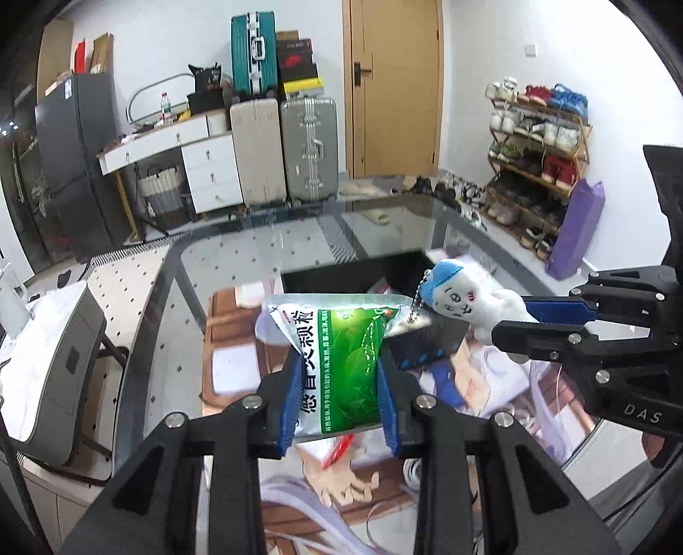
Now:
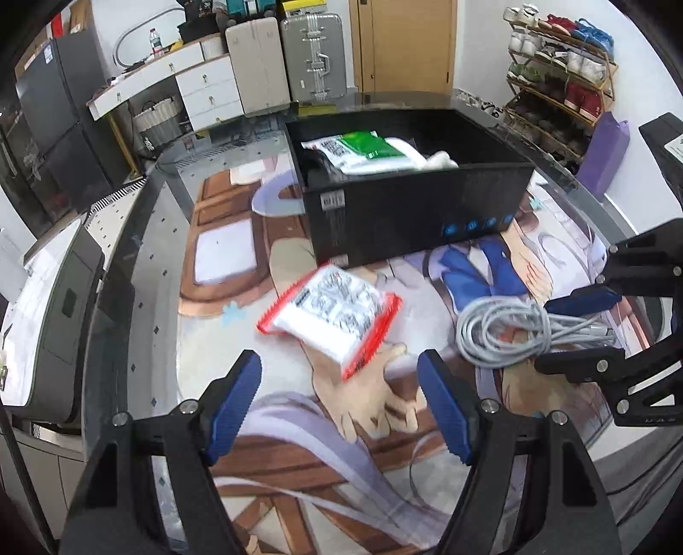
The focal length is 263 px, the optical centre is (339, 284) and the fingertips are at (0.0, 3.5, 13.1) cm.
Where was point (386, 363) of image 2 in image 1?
[352, 459]
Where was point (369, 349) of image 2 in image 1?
[339, 451]
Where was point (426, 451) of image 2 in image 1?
[377, 513]
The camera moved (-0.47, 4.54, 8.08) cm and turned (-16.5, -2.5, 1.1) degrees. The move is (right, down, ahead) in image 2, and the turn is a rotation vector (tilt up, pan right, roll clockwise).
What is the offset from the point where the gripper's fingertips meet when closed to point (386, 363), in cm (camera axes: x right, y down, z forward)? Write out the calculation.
Match in image 1: (352, 459)
Lens distortion: significant, but it mostly cancels in the depth
Corrected for the turn = (352, 459) rotated by (16.5, 2.5, -1.1) degrees = (363, 365)
Parallax in x = 363 - 386 = -23 px
Pixels from centre = 363 - 339 = 24 px
Depth = (focal length × move right - pixels from centre × move ahead) / parallax = (263 × (-0.47) - 24 × 8.08) / (-23) = (-123.61 - 193.92) / (-23) = -317.53 / (-23) = 13.8 cm
Right of the camera ≈ 2.6 cm
Down from the camera ≈ 4.3 cm
Offset = (right, down, depth) - fingertips = (2.6, 4.3, 13.8) - (0.0, 3.5, 13.1) = (2.6, 0.8, 0.7) cm
Would the fingertips close on that exact spot? maybe
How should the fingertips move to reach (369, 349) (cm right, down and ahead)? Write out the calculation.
Match in image 1: (339, 451)
Lens distortion: significant, but it mostly cancels in the depth
Corrected for the turn = (339, 451) rotated by (16.5, 2.5, -1.1) degrees = (352, 359)
Parallax in x = 352 - 369 = -17 px
Pixels from centre = 352 - 339 = 13 px
Depth = (focal length × move right - pixels from centre × move ahead) / parallax = (263 × (-0.47) - 13 × 8.08) / (-17) = (-123.61 - 105.04) / (-17) = -228.65 / (-17) = 13.5 cm
Right of the camera ≈ 1.5 cm
Down from the camera ≈ 3.5 cm
Offset = (right, down, depth) - fingertips = (1.5, 3.5, 13.5) - (0.0, 3.5, 13.1) = (1.5, 0.0, 0.4) cm
Would the fingertips close on that exact spot? yes
